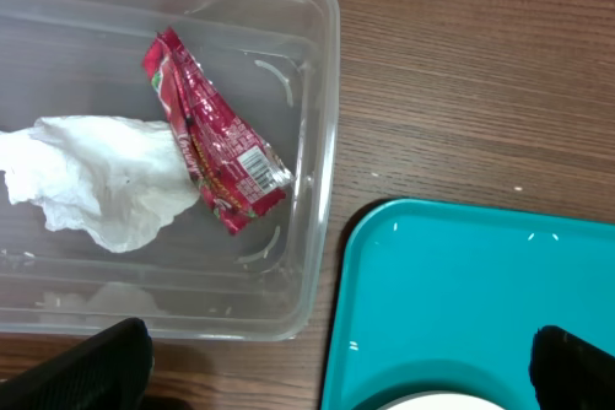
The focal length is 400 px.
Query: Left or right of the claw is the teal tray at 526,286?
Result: right
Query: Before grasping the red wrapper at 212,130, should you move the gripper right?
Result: nope
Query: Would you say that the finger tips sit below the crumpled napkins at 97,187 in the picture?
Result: yep
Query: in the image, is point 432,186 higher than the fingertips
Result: yep
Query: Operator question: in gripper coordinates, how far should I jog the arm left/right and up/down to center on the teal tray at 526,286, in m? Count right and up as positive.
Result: (0.151, -0.136)
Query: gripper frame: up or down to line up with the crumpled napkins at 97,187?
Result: down
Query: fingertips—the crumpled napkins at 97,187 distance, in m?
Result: 0.214
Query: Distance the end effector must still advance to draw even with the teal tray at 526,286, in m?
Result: 0.192
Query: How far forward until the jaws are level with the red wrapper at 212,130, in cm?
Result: 19.1
